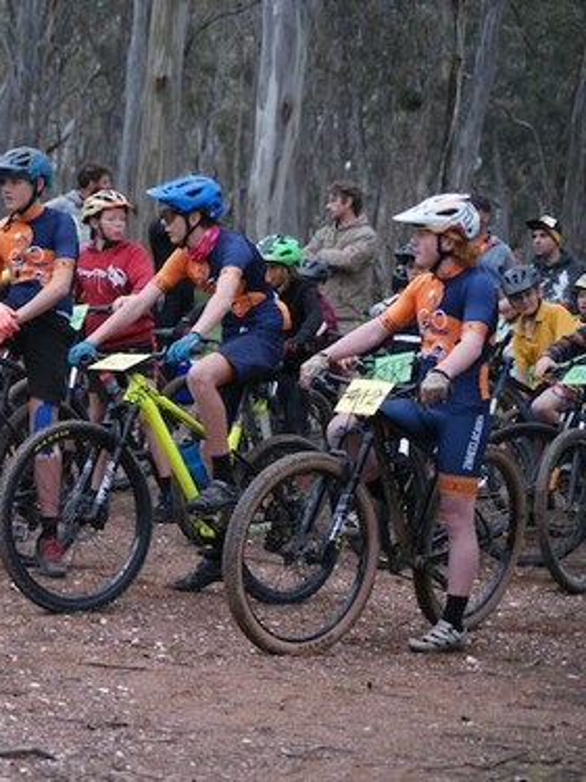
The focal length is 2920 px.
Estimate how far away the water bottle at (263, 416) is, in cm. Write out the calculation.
Opposite edges: (259, 393), (263, 440)
Real size ≈ 23.0 cm
Size in the image = √((263 − 259)² + (440 − 393)²) = 47 px
Depth = focal length × real size / size in the image = 2920 × 23.0 / 47 = 1428.9 cm
